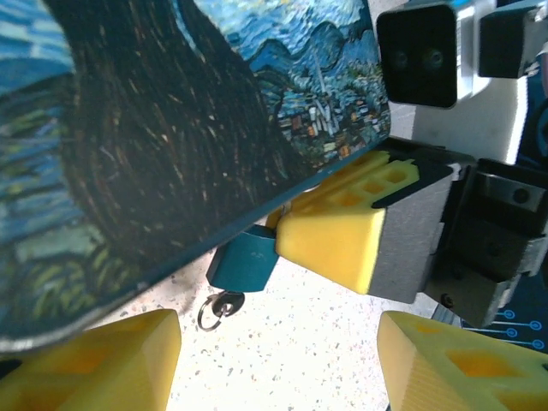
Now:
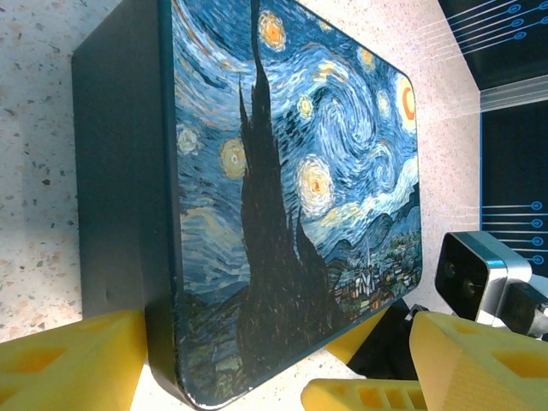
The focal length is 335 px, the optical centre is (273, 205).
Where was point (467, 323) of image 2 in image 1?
on the gripper
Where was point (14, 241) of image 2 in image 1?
out of view
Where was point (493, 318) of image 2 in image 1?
[476, 80]
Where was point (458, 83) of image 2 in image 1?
out of view
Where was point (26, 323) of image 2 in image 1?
out of view
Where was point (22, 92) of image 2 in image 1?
out of view
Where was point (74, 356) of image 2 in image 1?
on the gripper
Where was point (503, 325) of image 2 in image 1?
[491, 86]
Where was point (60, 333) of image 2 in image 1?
on the gripper
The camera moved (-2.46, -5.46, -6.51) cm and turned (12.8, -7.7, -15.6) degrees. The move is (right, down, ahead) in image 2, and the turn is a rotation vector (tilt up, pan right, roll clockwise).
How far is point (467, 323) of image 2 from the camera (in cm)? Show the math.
Same point in image 1: it moves with the camera, so can't triangulate
Estimated depth ≈ 8.0 cm
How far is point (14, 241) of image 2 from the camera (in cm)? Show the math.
Same point in image 1: out of view, so can't triangulate
Estimated depth ≈ 11.7 cm
